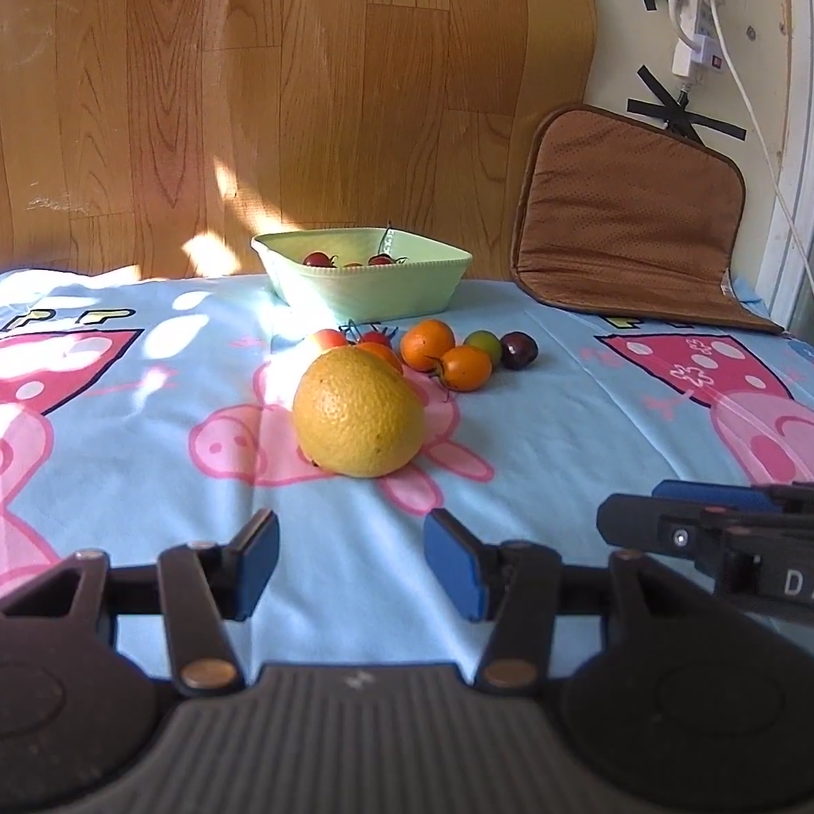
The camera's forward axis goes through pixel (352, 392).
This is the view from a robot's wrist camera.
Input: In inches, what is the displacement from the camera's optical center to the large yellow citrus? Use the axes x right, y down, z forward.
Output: (-0.1, 0.2, 8.8)
